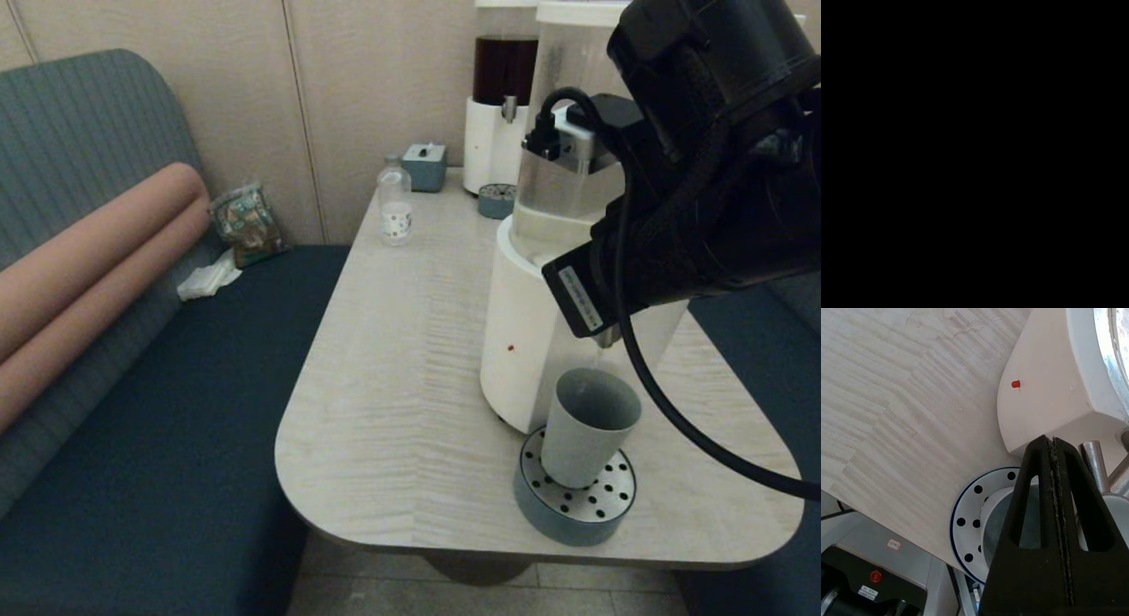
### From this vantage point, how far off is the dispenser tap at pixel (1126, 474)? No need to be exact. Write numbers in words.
Thirteen centimetres.

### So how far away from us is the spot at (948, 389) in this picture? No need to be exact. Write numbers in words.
Thirty-eight centimetres.

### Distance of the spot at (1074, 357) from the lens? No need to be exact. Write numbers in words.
Fourteen centimetres.

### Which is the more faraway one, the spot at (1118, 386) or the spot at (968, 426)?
The spot at (968, 426).

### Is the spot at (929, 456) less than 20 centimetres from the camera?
No.

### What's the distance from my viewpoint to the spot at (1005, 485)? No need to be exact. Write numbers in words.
Thirty-two centimetres.

